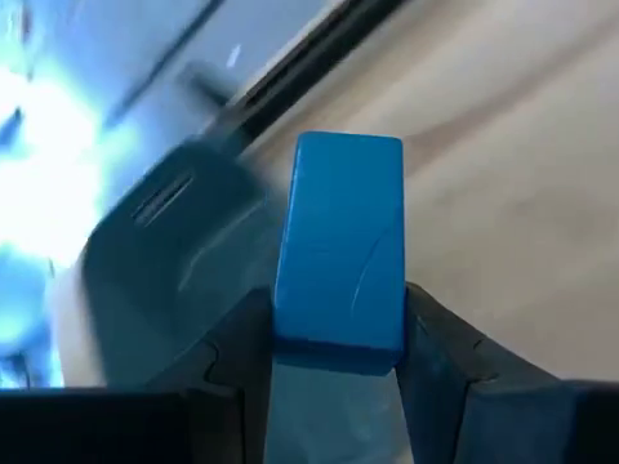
[INFO] depth at the blue block: 3.8 inches
[INFO] longest side of the blue block: 2.4 inches
[INFO] the blue block physical width: 1.1 inches
